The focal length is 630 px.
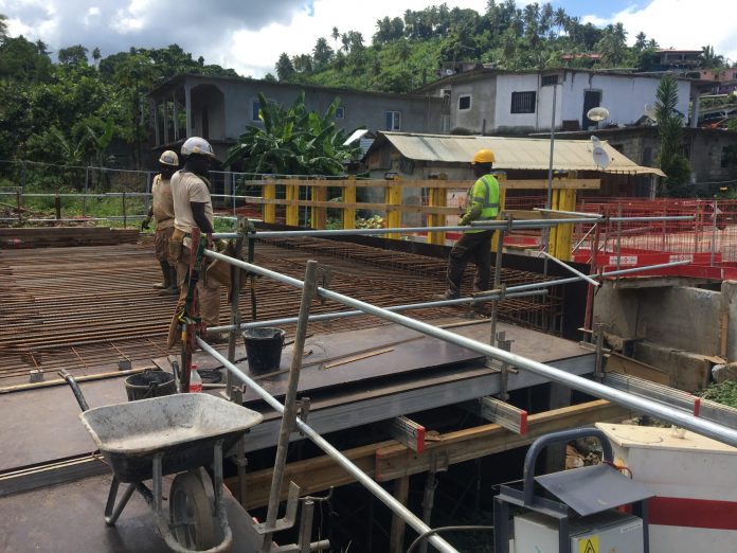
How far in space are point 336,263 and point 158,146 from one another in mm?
25150

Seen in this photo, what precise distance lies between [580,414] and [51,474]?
3.74 metres

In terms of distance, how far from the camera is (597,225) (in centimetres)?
590

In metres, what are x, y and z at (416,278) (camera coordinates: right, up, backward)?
(0.64, -0.02, -8.30)

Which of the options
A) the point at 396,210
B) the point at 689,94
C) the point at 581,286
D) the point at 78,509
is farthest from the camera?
the point at 689,94

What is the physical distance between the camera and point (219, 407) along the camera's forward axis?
2.98 metres

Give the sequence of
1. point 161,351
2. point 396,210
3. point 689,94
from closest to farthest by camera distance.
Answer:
point 161,351
point 396,210
point 689,94

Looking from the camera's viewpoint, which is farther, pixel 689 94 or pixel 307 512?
pixel 689 94

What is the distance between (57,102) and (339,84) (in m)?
47.4

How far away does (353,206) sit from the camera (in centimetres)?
1083

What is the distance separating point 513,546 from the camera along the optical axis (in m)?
2.49

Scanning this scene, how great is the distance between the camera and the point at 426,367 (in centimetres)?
468

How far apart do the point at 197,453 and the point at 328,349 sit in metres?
2.47

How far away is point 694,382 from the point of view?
871cm

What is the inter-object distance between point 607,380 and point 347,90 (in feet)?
91.0

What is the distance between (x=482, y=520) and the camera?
5.91 meters

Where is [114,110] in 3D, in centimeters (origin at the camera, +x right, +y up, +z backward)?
(-1341, 876, -3319)

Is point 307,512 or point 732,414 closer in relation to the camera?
point 307,512

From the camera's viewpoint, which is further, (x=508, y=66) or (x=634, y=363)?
(x=508, y=66)

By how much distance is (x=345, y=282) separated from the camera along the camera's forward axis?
777cm

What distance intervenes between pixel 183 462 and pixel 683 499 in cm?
233

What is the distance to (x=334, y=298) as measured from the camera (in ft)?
8.13

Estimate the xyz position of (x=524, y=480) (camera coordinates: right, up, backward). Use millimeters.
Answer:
(564, -736, -2268)
